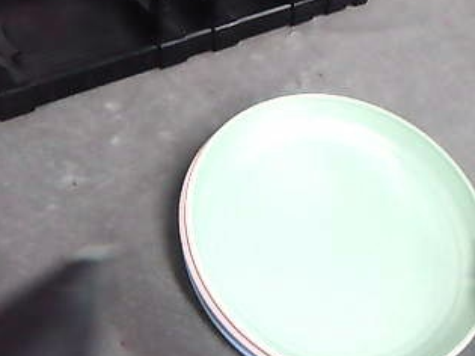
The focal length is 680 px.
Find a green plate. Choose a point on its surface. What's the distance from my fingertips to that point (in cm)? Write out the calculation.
Where the fingertips would meet: at (300, 263), depth ≈ 12.3 cm
Green plate: at (338, 234), depth ≈ 46.6 cm
Forward = object depth - fingertip depth = 46.6 - 12.3 = 34.3 cm
Right of the fingertips ≈ 2.9 cm
Down from the fingertips ≈ 6.3 cm
Total distance = sqrt(forward^2 + right^2 + down^2) = sqrt(34.3^2 + 2.9^2 + 6.3^2) = 35.0 cm
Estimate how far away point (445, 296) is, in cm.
44.7
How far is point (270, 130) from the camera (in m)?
0.49
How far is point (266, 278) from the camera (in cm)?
42.9
